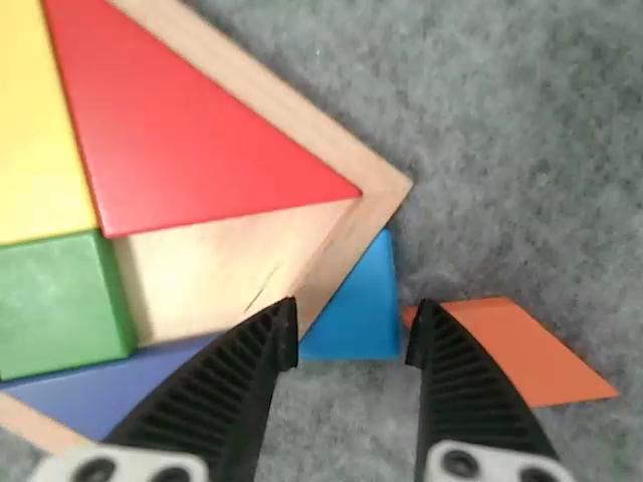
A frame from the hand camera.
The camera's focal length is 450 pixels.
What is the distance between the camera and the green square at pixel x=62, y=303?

Approx. 4.8 in.

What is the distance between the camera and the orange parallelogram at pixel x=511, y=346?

Approx. 5.3 in.

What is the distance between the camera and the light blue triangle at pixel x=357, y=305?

Approx. 5.1 in.

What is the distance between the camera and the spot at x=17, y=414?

Approx. 5.0 in.

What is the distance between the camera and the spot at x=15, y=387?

Approx. 4.9 in.

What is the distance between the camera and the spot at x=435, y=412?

Approx. 3.5 in.

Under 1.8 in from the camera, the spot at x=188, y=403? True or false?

False.

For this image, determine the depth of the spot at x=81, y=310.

Approx. 4.8 in.

